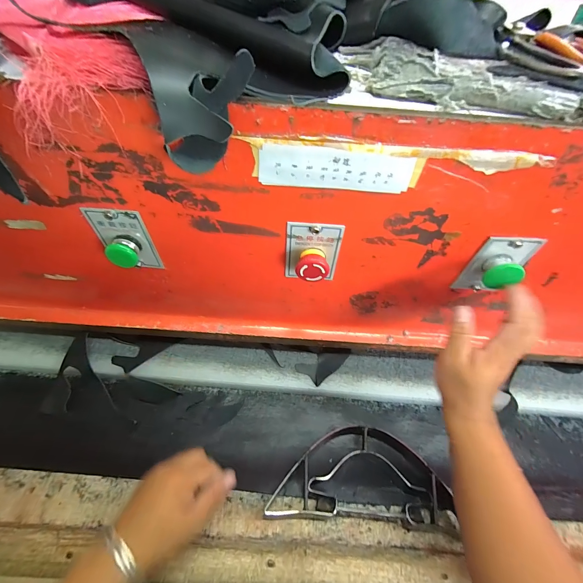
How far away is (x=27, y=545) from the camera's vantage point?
335 millimetres

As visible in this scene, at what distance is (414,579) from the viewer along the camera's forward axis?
1.118ft

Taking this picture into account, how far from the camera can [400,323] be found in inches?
18.35

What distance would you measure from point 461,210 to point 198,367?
0.423m

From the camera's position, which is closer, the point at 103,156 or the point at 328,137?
the point at 328,137

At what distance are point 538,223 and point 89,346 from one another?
625 millimetres

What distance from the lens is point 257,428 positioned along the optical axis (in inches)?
18.46

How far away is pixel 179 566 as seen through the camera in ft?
1.091

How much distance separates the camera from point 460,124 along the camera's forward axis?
22.3cm

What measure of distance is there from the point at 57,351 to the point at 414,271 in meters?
0.562

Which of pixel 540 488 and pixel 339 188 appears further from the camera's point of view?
pixel 540 488

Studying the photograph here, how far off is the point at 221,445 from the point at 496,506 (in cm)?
34.3

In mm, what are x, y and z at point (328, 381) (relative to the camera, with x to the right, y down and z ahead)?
(59, 147, 482)

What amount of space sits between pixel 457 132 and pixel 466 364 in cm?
22.1

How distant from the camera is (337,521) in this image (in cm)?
39.5

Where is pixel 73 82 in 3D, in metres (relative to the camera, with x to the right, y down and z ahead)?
(-0.153, -0.147, 0.209)

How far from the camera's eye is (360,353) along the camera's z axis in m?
0.513

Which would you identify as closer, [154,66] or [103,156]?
[154,66]

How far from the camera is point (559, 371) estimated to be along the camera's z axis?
50.6cm

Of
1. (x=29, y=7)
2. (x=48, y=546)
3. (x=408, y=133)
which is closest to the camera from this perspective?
(x=408, y=133)

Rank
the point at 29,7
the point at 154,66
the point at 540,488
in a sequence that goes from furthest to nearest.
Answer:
the point at 540,488, the point at 29,7, the point at 154,66

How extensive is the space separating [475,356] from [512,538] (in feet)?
0.534

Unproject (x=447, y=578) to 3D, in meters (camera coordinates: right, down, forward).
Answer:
(0.179, 0.330, 0.341)
